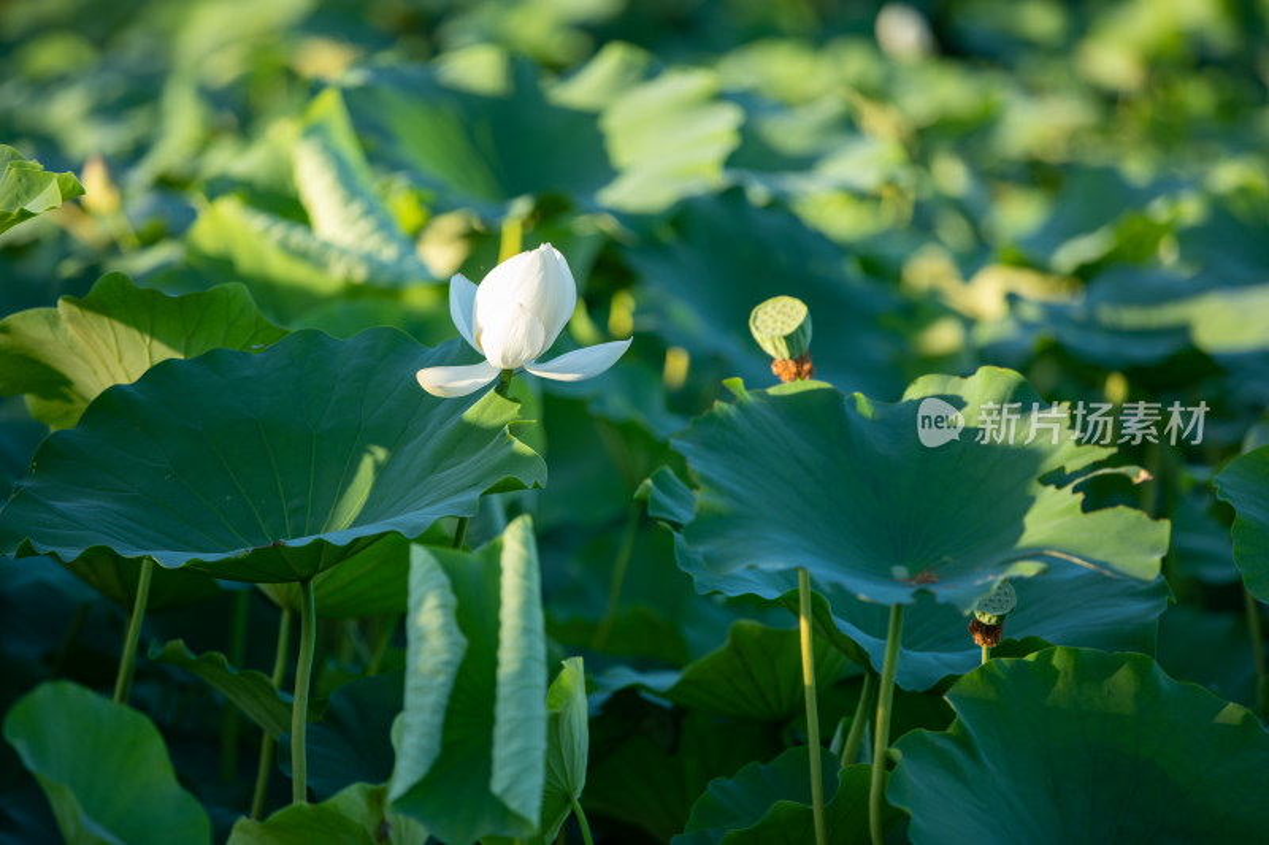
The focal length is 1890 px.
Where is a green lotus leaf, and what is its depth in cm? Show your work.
Position in the image: (909, 527)
Edge pixels: (657, 474), (1161, 579)
Span in pixels = √((1161 − 657)² + (579 − 474)²) = 515 px
Real span ≈ 44.9 cm
Depth = focal length × real span ÷ span in pixels = 1890 × 44.9 ÷ 515 = 164.8 cm
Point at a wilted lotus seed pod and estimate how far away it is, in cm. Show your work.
Position in the image: (784, 336)
Edge pixels: (771, 298), (798, 379)
Span in pixels = √((798 − 771)² + (379 − 298)²) = 85 px
Real span ≈ 7.6 cm
Depth = focal length × real span ÷ span in pixels = 1890 × 7.6 ÷ 85 = 169.0 cm
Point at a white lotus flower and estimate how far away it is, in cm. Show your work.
Position in the image: (517, 325)
Edge pixels: (419, 371), (576, 303)
Span in pixels = √((576 − 419)² + (371 − 303)²) = 171 px
Real span ≈ 15.0 cm
Depth = focal length × real span ÷ span in pixels = 1890 × 15.0 ÷ 171 = 165.8 cm
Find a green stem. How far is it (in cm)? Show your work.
Position in the image: (302, 693)
Edge pixels: (295, 802), (310, 579)
Span in pixels = √((310 − 295)² + (802 − 579)²) = 224 px
Real span ≈ 19.4 cm
Depth = focal length × real span ÷ span in pixels = 1890 × 19.4 ÷ 224 = 163.7 cm
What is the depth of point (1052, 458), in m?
1.619
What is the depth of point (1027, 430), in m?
1.653
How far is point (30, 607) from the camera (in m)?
2.245
